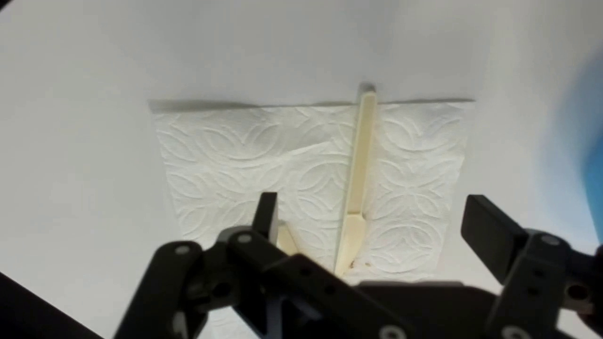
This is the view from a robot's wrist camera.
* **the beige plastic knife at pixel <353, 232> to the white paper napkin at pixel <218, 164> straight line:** 10.2 cm
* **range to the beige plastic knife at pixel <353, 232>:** 23.8 cm
